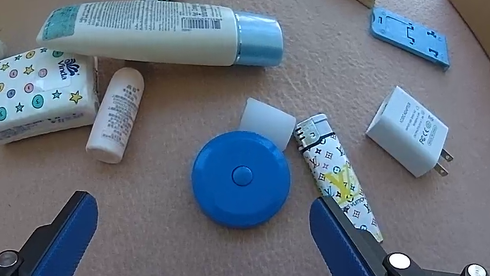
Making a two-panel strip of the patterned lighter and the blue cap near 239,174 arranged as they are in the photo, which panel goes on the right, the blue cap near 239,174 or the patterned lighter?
the patterned lighter

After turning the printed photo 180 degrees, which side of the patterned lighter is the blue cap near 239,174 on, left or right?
right

